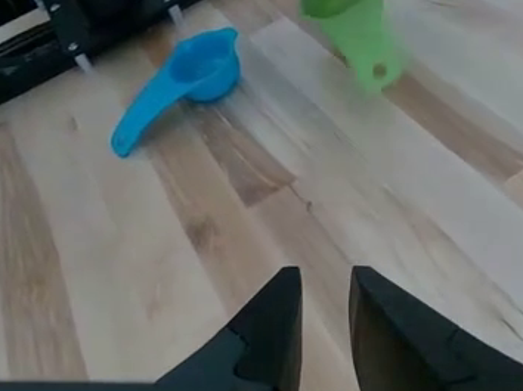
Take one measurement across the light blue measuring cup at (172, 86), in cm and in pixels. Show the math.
True span ≈ 11.4 cm
Edges: (119, 120), (236, 47)
Span in pixels = √((236 − 119)² + (120 − 47)²) = 138 px
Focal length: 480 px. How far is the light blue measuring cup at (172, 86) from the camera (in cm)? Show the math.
Distance from the camera = focal length × true span ÷ span in pixels = 480 × 11.4 ÷ 138 = 39.7 cm
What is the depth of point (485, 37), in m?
0.38
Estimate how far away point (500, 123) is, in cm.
32.0
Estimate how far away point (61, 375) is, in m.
0.28
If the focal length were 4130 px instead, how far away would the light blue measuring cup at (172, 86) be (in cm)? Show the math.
Distance from the camera = focal length × true span ÷ span in pixels = 4130 × 11.4 ÷ 138 = 341.2 cm
